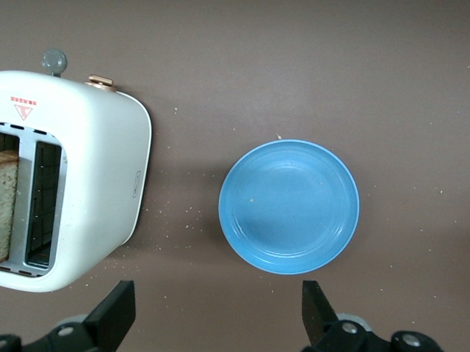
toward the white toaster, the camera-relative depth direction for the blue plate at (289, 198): closer
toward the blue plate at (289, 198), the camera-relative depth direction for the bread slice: farther
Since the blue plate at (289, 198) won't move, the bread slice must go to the right in the image to meet it.
